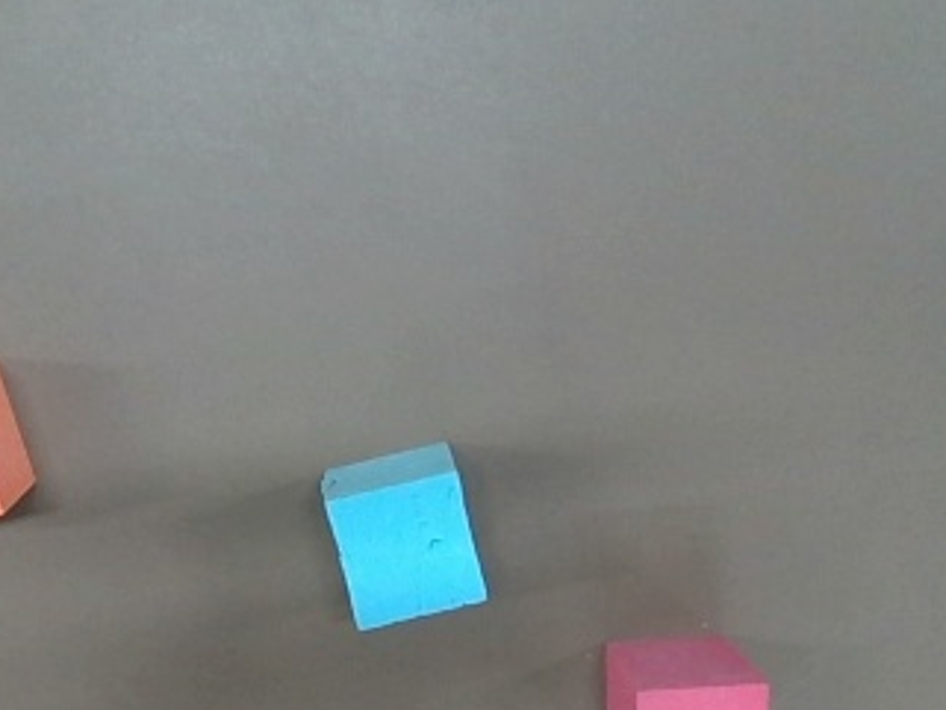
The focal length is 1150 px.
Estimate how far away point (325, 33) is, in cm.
50.0
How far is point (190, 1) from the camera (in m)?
0.497
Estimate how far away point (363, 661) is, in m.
0.558
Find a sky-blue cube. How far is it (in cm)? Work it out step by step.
Position in the image: (396, 508)
Edge pixels: (339, 551), (465, 521)
Apparent size = sqrt((465 - 339)^2 + (551 - 521)^2) = 130 px
True size ≈ 5.5 cm
Depth = focal length * true size / apparent size = 1150 * 5.5 / 130 = 48.7 cm
